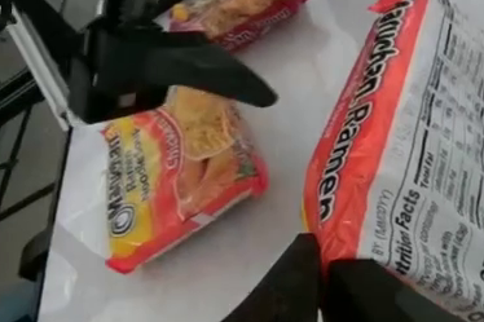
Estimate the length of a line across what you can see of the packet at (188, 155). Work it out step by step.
Actual size ≈ 10.6 cm
Edges: (108, 203), (243, 124)
Size in pixels = √((243 - 108)² + (203 - 124)²) = 156 px
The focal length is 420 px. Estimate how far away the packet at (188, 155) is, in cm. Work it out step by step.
Depth = focal length × actual size / size in pixels = 420 × 10.6 / 156 = 28.5 cm
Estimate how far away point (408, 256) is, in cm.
9.3
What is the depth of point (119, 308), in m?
0.265
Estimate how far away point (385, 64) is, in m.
0.119
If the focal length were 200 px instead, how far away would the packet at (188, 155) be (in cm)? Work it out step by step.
Depth = focal length × actual size / size in pixels = 200 × 10.6 / 156 = 13.6 cm
